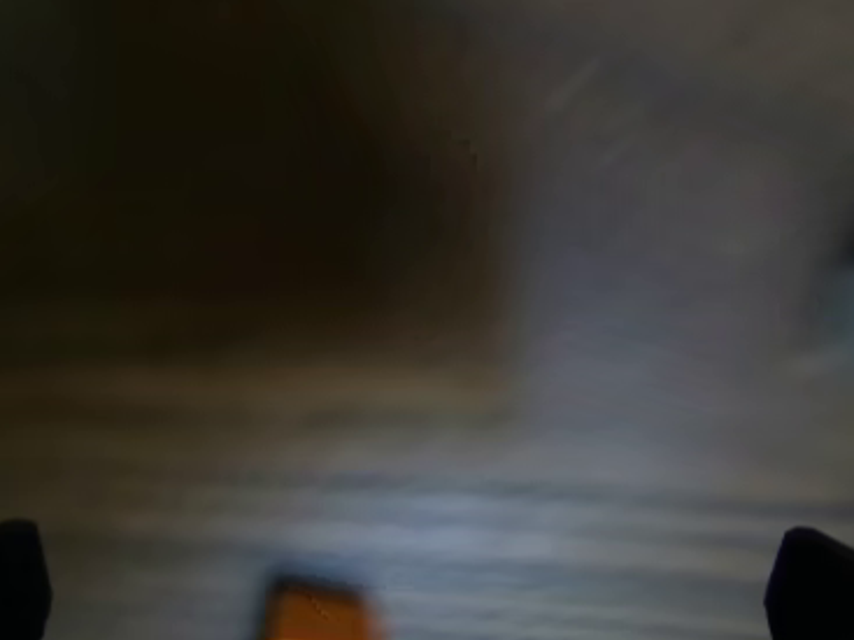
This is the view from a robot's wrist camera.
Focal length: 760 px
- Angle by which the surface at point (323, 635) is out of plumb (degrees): 16 degrees
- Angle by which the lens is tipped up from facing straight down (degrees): 12 degrees
